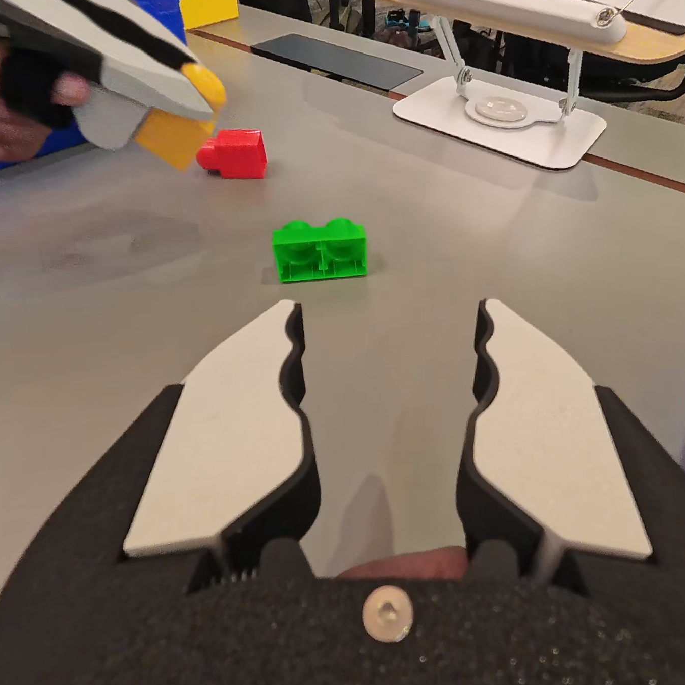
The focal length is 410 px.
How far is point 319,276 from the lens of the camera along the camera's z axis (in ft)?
0.980

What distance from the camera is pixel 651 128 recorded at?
1.439ft

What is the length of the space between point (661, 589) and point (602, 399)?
39mm

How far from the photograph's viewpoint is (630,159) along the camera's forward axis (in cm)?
39.5

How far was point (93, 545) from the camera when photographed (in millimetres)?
66

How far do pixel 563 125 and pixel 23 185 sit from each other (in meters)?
0.550

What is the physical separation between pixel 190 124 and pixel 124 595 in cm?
26.8

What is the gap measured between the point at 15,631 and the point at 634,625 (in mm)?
78

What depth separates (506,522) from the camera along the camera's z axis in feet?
0.213

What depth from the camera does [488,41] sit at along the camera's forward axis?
2.195m

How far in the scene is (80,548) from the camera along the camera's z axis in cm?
6.6

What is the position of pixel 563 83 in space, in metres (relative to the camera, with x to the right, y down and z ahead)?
(0.793, -0.919, 1.316)

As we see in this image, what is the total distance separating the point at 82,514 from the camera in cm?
7.1

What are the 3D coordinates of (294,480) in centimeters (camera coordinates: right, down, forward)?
(-0.7, 2.3, 7.2)

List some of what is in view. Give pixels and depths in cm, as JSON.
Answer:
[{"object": "bench", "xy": [512, 267], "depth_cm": 30.0}]
